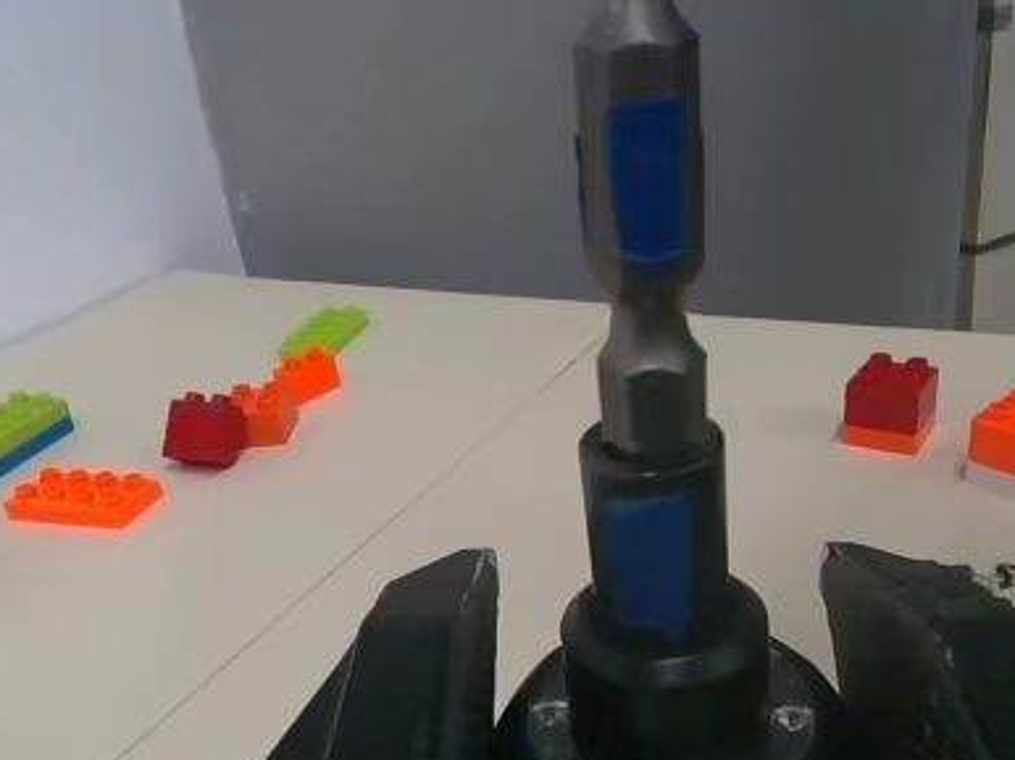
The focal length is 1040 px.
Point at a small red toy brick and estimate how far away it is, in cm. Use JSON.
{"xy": [203, 424], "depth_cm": 44.9}
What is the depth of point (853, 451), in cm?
41.8
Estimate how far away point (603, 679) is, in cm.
7.5
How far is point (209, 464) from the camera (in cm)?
45.3
